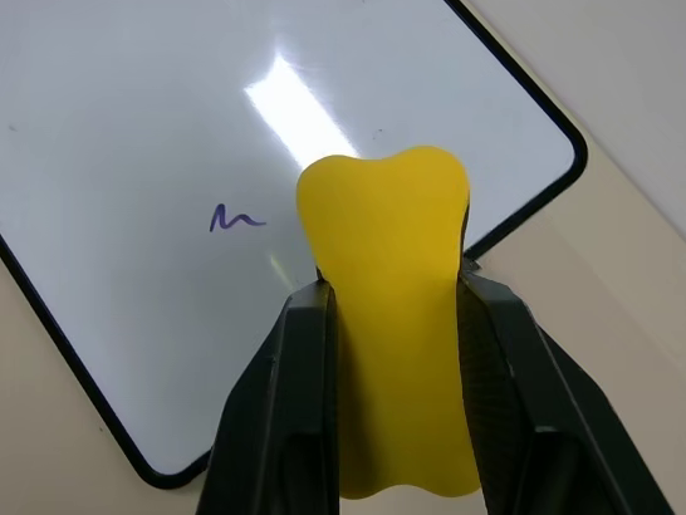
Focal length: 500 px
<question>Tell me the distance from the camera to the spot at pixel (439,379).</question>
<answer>9.2 cm</answer>
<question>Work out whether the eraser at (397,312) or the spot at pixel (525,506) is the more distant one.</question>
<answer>The eraser at (397,312)</answer>
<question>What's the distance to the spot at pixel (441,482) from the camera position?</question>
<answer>9.3 cm</answer>
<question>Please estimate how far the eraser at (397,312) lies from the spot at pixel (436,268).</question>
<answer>1.1 cm</answer>
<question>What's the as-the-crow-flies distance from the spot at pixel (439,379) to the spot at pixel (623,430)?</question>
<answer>3.4 cm</answer>
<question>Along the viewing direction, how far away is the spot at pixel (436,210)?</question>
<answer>9.9 cm</answer>
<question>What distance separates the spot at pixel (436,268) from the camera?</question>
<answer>9.5 cm</answer>
